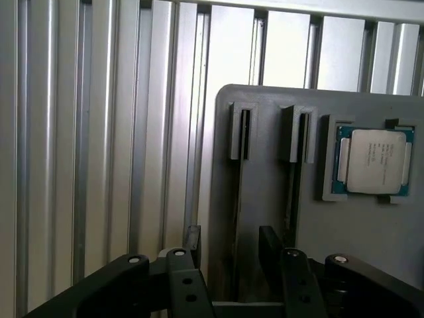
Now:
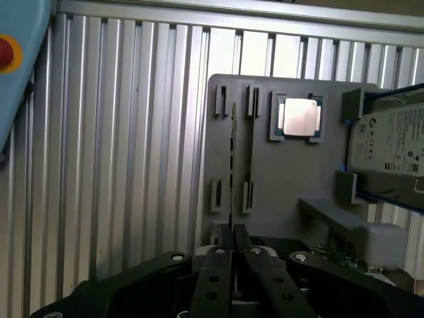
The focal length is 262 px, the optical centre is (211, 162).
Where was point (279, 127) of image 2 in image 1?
[340, 179]
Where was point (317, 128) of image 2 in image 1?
[404, 181]
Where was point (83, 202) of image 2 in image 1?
out of view
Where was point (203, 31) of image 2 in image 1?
[199, 11]
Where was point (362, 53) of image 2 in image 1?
out of view
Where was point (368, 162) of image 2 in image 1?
out of view
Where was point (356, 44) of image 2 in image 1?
out of view
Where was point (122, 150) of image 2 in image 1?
[66, 220]
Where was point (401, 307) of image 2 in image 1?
on the gripper
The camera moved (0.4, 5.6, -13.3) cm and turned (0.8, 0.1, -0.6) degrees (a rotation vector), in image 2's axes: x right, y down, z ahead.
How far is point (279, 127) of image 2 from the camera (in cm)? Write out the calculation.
In image 1: (340, 179)
Lens distortion: small
With the camera's turn undone = (340, 179) rotated by (-0.8, -0.1, 0.6) degrees = (339, 184)
Shift in x = 339 - 279 = 60 px
Pixels from centre = 339 - 211 = 128 px
Depth = (focal length × move right - pixels from centre × move ahead) / shift = (262 × 0.4 - 128 × (-13.3)) / 60 = (104.8 - (-1702.4)) / 60 = 1807.2 / 60 = 30.1 cm
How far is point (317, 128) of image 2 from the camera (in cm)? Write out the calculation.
In image 1: (404, 181)
Lens distortion: small
With the camera's turn undone = (404, 181) rotated by (-0.8, -0.1, 0.6) degrees = (403, 187)
Shift in x = 403 - 317 = 86 px
Pixels from centre = 403 - 211 = 192 px
Depth = (focal length × move right - pixels from centre × move ahead) / shift = (262 × 0.4 - 192 × (-13.3)) / 86 = (104.8 - (-2553.6)) / 86 = 2658.4 / 86 = 30.9 cm
